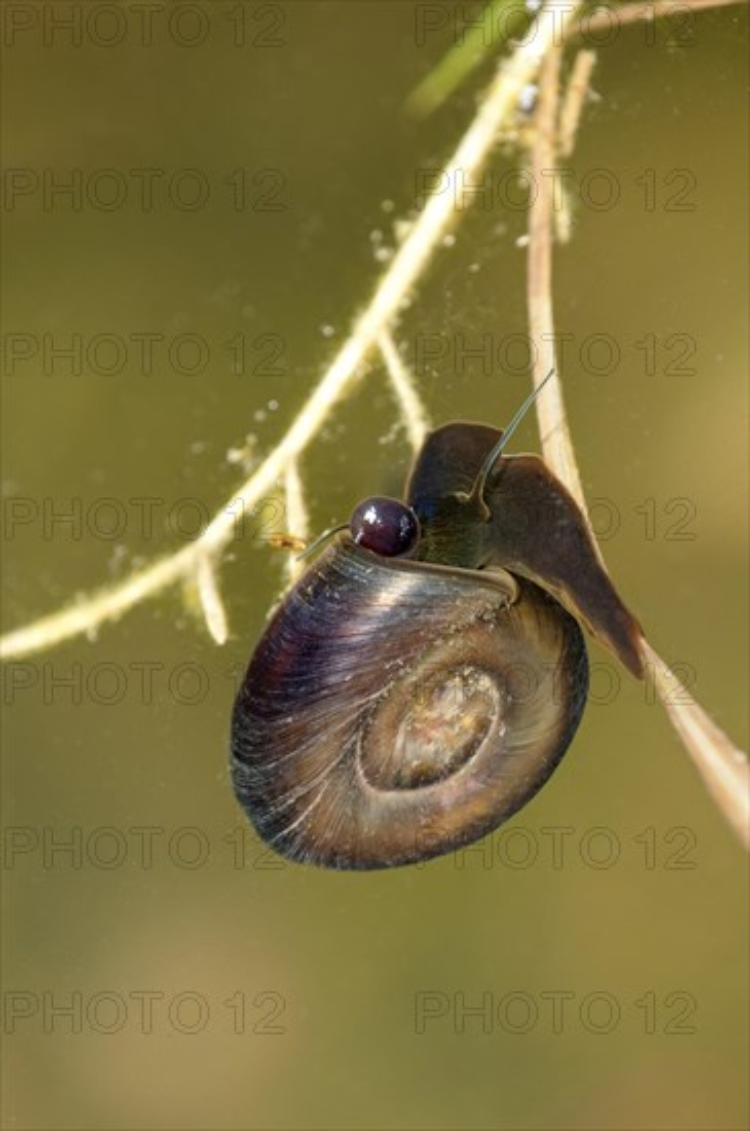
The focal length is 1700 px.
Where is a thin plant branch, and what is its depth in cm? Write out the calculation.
Pixel: (559, 457)
Edges: (547, 56), (744, 840)
Size in pixels = √((744 - 547)² + (840 - 56)²) = 808 px
True size ≈ 5.5 cm
Depth = focal length · true size / size in pixels = 1700 · 5.5 / 808 = 11.6 cm
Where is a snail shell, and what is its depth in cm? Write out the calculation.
Pixel: (426, 663)
Edges: (290, 856), (557, 482)
Size in pixels = √((557 - 290)² + (856 - 482)²) = 460 px
True size ≈ 2.9 cm
Depth = focal length · true size / size in pixels = 1700 · 2.9 / 460 = 10.7 cm
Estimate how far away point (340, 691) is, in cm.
10.5
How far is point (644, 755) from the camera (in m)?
0.12
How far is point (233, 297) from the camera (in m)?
0.12
